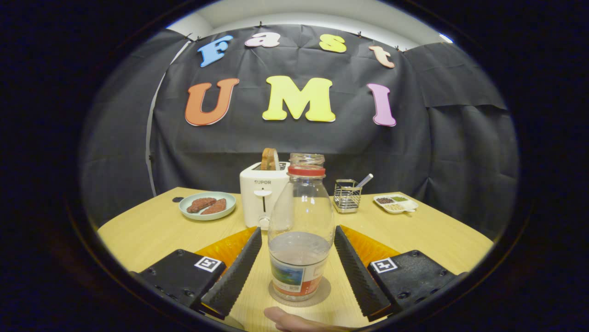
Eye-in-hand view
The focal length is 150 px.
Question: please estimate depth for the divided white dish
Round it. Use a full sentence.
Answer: The distance from the camera to the divided white dish is 44 centimetres.

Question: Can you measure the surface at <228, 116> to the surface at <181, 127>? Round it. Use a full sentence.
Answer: The straight-line distance between the surface at <228, 116> and the surface at <181, 127> is 32 centimetres.

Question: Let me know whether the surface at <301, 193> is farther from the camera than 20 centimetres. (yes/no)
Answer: no

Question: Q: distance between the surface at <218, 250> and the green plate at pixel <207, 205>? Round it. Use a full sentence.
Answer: distance from the surface at <218, 250> to the green plate at pixel <207, 205> is roughly 43 centimetres

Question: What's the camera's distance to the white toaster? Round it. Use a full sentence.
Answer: The white toaster appears at a camera distance of 33 centimetres.

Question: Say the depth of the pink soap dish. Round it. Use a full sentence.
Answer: This photo doesn't show any pink soap dish.

